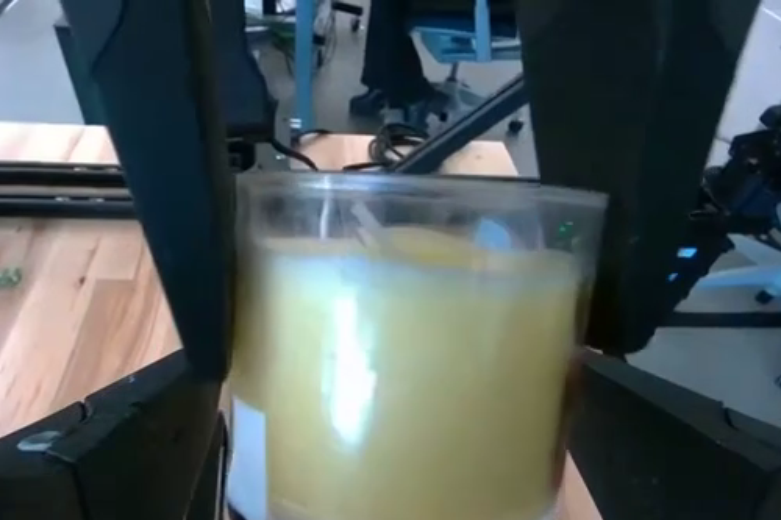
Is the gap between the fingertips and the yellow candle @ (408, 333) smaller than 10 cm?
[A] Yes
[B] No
A

